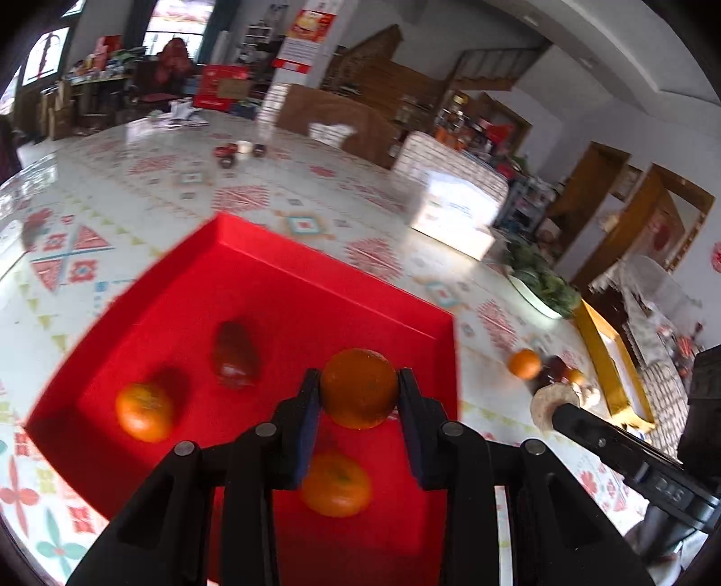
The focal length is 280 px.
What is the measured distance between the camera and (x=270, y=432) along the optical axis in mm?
75

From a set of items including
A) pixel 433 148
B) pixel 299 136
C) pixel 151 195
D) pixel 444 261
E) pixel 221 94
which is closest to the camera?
pixel 151 195

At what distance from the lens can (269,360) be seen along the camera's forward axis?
0.178 m

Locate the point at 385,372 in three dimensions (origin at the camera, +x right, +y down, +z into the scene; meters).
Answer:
(0.011, 0.029, 0.115)

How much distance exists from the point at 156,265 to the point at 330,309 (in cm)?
14.4

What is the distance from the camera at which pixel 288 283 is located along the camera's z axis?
9.18 inches

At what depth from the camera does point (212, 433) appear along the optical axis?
0.422ft

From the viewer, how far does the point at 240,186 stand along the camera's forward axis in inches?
12.89

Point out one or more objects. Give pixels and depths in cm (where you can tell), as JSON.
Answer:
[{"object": "dark red fruit", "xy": [235, 355], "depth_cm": 14.3}, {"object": "yellow tray", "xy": [609, 361]}, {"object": "red tray", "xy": [279, 289], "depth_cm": 22.5}, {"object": "tissue box", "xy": [455, 217], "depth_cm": 40.0}]

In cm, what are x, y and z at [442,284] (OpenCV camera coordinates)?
(10.6, -2.5, 34.5)

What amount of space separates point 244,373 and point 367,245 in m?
0.234

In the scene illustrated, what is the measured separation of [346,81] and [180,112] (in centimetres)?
348.7

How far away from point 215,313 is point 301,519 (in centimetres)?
15.0

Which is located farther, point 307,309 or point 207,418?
point 307,309

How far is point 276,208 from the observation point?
319 millimetres

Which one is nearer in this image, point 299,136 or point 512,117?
point 299,136

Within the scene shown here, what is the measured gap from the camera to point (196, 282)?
19.4cm

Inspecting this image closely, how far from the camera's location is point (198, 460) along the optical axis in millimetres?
63
